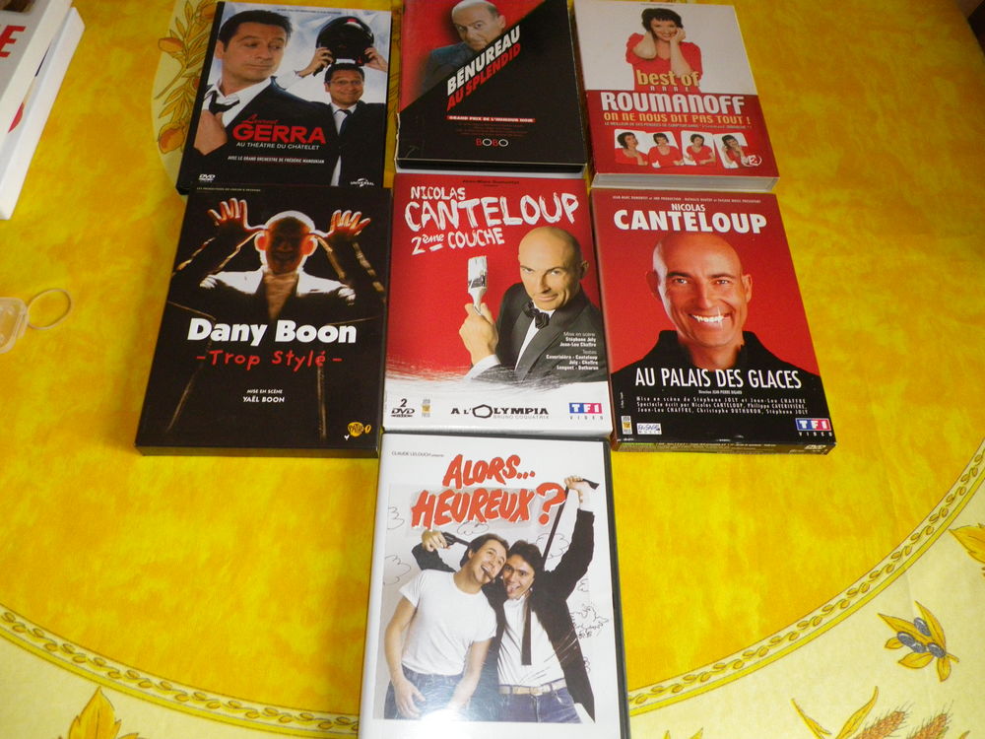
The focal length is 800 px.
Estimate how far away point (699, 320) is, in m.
0.523
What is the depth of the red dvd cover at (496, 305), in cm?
52.3
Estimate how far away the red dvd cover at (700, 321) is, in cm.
53.0
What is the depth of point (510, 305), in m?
0.516
